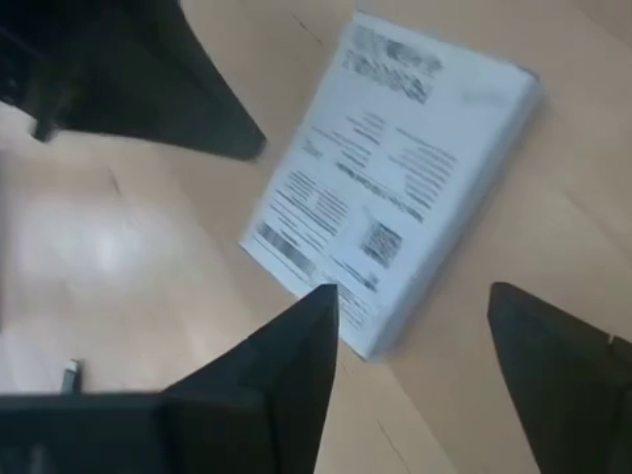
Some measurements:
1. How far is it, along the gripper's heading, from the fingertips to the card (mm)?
61 millimeters
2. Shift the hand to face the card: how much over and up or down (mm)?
5 millimeters to the left, then 17 millimeters up
